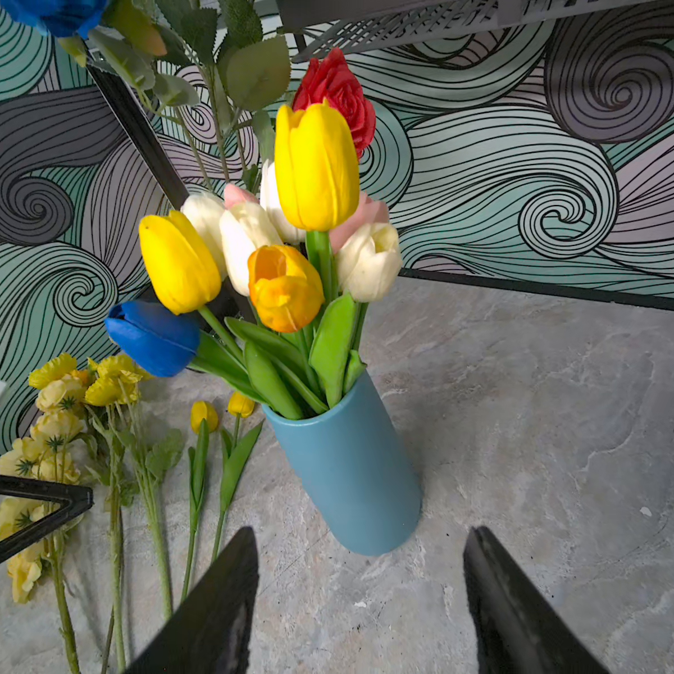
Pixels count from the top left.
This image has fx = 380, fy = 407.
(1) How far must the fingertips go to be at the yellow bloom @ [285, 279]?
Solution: 9.6 centimeters
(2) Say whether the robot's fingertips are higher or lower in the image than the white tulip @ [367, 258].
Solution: lower
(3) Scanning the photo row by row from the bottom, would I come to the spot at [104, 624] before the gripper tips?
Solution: yes
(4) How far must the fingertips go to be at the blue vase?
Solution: 17.0 centimeters
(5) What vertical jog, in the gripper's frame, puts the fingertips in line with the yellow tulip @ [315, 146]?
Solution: up 8.3 centimeters
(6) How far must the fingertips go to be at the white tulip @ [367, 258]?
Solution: 11.4 centimeters
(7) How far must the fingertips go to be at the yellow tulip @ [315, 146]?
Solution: 12.1 centimeters
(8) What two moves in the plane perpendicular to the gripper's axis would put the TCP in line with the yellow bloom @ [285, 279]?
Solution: left 3.0 centimeters, up 3.8 centimeters
